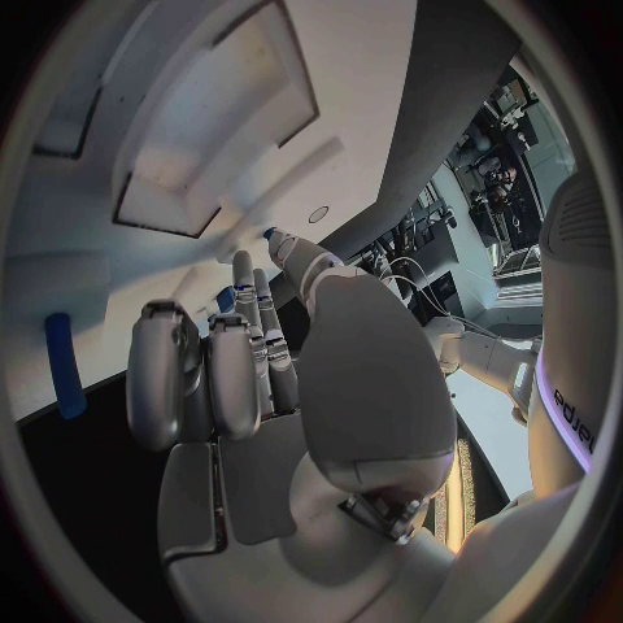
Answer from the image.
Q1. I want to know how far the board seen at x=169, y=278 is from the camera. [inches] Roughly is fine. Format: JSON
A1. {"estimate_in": 4}

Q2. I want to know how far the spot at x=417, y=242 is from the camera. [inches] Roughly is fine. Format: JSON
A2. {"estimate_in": 48}

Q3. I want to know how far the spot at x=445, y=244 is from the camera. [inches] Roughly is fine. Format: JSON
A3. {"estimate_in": 44}

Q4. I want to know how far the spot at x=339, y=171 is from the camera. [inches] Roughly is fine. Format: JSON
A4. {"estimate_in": 4}

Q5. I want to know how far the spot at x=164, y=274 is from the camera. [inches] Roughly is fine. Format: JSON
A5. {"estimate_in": 4}

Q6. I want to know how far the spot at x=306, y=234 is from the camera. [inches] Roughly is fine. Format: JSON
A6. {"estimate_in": 7}

